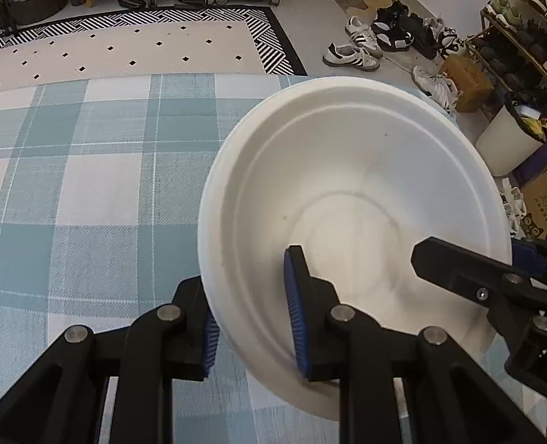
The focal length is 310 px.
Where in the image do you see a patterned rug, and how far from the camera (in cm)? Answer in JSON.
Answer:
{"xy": [144, 46], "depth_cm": 92.3}

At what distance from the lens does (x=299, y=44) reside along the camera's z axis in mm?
1112

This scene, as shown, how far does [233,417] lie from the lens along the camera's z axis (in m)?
0.188

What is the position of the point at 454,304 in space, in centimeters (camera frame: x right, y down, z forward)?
(8.4, 4.2, 12.3)

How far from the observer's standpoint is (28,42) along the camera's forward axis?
824mm

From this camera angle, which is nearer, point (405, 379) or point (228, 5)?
point (405, 379)

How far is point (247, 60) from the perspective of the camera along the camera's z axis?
0.990 m

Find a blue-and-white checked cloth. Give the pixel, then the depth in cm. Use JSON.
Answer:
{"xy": [64, 181], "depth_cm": 22.9}

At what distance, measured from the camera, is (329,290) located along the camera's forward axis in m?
0.097

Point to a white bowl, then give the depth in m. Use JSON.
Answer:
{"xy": [343, 181], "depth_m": 0.147}

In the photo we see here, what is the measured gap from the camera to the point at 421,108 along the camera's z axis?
0.408 feet

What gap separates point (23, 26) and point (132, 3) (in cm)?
58.3

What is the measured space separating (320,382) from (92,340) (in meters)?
0.065

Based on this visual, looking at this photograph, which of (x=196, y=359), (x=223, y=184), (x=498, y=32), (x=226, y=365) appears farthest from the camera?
(x=498, y=32)

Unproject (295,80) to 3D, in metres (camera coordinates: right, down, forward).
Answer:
(0.028, -0.169, 0.342)

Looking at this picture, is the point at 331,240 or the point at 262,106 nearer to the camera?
the point at 262,106

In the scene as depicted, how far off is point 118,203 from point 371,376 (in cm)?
23.5

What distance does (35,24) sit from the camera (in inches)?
34.39

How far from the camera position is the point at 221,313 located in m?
0.084

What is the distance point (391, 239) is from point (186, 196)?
17.0 cm
